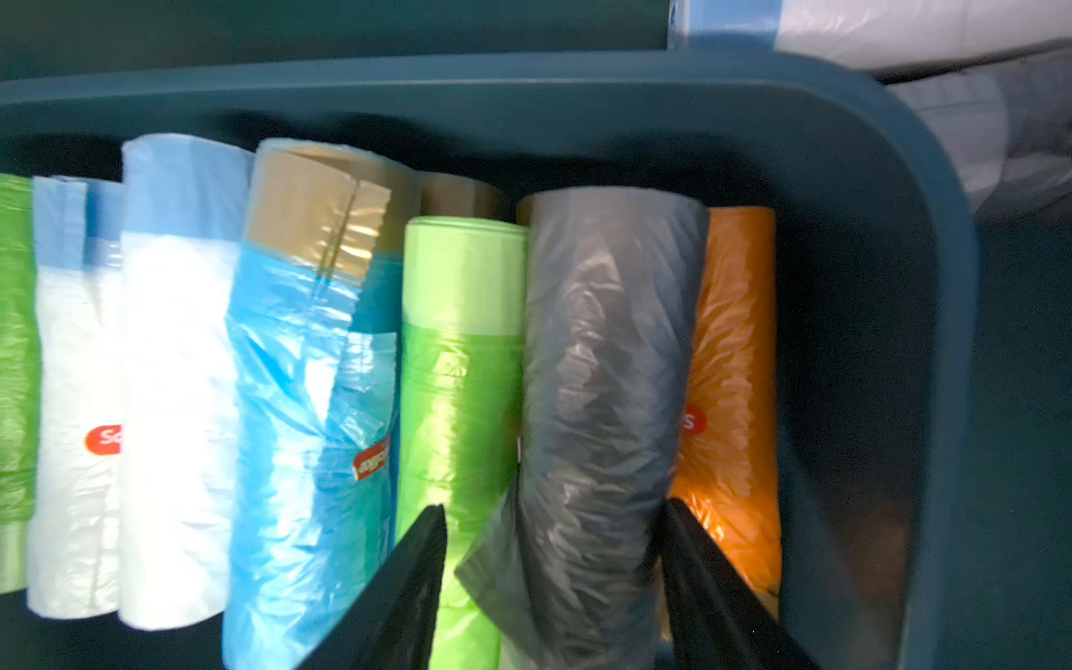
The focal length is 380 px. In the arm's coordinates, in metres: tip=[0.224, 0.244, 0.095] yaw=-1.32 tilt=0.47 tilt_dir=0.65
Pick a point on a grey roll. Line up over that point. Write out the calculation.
Grey roll: at (556, 573)
Going straight down, the gripper lands at: (553, 538)
Offset right in the image ≈ 0.001 m
Offset up in the image ≈ -0.002 m
Image right, in the arm's axes = (cos(yaw), sin(yaw)) = (cos(-1.32), sin(-1.32)) = (0.248, -0.969)
Image up, in the arm's axes = (-sin(yaw), cos(yaw)) = (0.969, 0.248)
Move = offset right * image right + offset up * image up = 0.001 * (0.248, -0.969) + (-0.002) * (0.969, 0.248) = (-0.002, -0.001) m
Goal = tip + move = (0.224, 0.244) + (-0.002, -0.001) = (0.222, 0.243) m
Length of the move = sqrt((-0.002)^2 + (-0.001)^2) = 0.002 m
Lined up to begin with (within 0.02 m)? 0.002 < 0.02, so yes
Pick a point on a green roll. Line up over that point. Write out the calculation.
Green roll: at (467, 257)
Going straight down, the gripper lands at: (553, 538)
Offset right in the image ≈ -0.023 m
Offset up in the image ≈ 0.067 m
Image right, in the arm's axes = (cos(yaw), sin(yaw)) = (cos(-1.32), sin(-1.32)) = (0.248, -0.969)
Image up, in the arm's axes = (-sin(yaw), cos(yaw)) = (0.969, 0.248)
Move = offset right * image right + offset up * image up = -0.023 * (0.248, -0.969) + 0.067 * (0.969, 0.248) = (0.059, 0.039) m
Goal = tip + move = (0.224, 0.244) + (0.059, 0.039) = (0.283, 0.283) m
Length of the move = sqrt(0.059^2 + 0.039^2) = 0.071 m
Lined up to begin with (within 0.02 m)? 0.071 >= 0.02, so no
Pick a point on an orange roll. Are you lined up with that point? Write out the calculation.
Orange roll: at (727, 462)
Going straight down, the gripper lands at: (553, 538)
Offset right in the image ≈ 0.051 m
Offset up in the image ≈ 0.009 m
Image right, in the arm's axes = (cos(yaw), sin(yaw)) = (cos(-1.32), sin(-1.32)) = (0.248, -0.969)
Image up, in the arm's axes = (-sin(yaw), cos(yaw)) = (0.969, 0.248)
Move = offset right * image right + offset up * image up = 0.051 * (0.248, -0.969) + 0.009 * (0.969, 0.248) = (0.021, -0.047) m
Goal = tip + move = (0.224, 0.244) + (0.021, -0.047) = (0.245, 0.197) m
Length of the move = sqrt(0.021^2 + (-0.047)^2) = 0.051 m
Lined up (within 0.02 m)? 0.051 >= 0.02, so no
